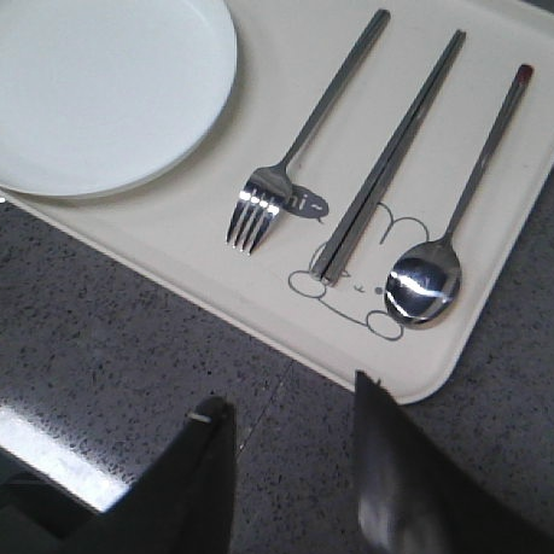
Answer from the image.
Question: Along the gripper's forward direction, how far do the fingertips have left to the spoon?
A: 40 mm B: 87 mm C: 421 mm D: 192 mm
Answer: D

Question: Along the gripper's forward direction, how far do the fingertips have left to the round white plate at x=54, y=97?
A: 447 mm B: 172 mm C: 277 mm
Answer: C

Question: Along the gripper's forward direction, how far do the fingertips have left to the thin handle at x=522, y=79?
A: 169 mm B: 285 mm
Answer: B

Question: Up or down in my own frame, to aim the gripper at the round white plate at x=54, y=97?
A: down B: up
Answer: B

